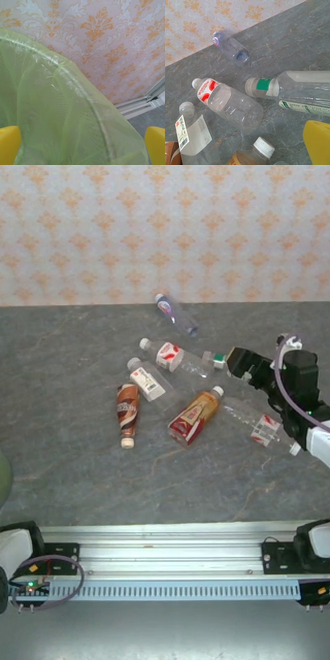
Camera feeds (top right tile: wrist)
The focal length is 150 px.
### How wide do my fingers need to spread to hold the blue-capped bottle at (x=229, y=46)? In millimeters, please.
Approx. 48 millimeters

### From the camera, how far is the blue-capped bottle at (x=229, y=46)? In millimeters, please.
Approx. 407 millimeters

